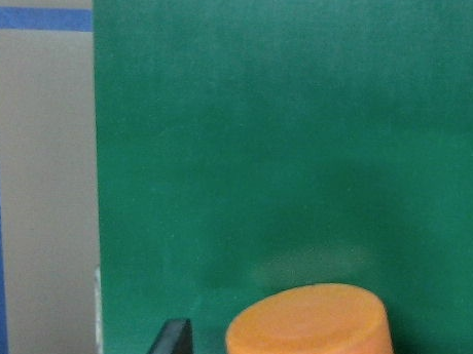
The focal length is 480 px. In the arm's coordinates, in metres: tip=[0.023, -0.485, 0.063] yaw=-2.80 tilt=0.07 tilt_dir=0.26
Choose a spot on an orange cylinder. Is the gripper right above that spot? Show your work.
Orange cylinder: pixel (312, 343)
Spot straight below the gripper: (335, 331)
Gap right in the picture: about -0.006 m
Gap up in the picture: about 0.014 m, ignoring height (the point only appears below the landing spot because of the viewpoint)
Picture right, in the arm's axes = (cos(yaw), sin(yaw)) = (cos(-2.80), sin(-2.80)) = (-0.942, -0.335)
Picture up, in the arm's axes = (-sin(yaw), cos(yaw)) = (0.335, -0.942)
Move = gap right * picture right + gap up * picture up = -0.006 * (-0.942, -0.335) + 0.014 * (0.335, -0.942) = (0.010, -0.011) m
New position = tip + move = (0.023, -0.485) + (0.010, -0.011) = (0.033, -0.496) m
Length of the move = sqrt(0.010^2 + (-0.011)^2) = 0.015 m
Lined up (within 0.02 m)? 0.015 < 0.02, so yes
